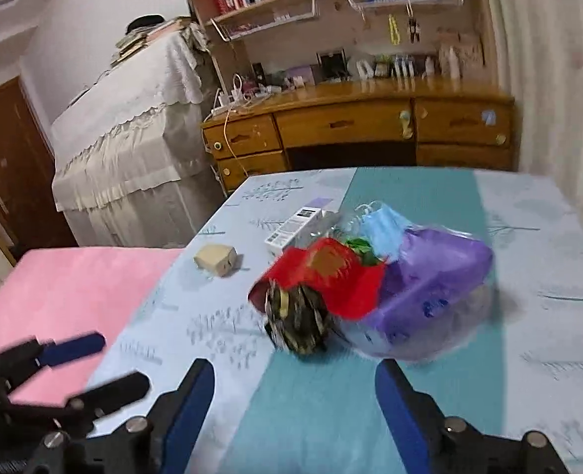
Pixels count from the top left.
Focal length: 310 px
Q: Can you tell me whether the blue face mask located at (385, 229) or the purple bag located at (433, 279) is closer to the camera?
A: The purple bag.
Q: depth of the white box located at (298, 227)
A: 39.9 cm.
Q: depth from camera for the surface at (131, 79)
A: 125.5 cm.
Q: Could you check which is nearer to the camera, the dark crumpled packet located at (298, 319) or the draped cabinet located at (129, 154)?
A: The dark crumpled packet.
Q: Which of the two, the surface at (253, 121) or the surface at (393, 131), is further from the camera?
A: The surface at (253, 121).
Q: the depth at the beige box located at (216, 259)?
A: 41.1 cm.
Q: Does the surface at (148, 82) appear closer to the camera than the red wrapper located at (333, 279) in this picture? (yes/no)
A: No.
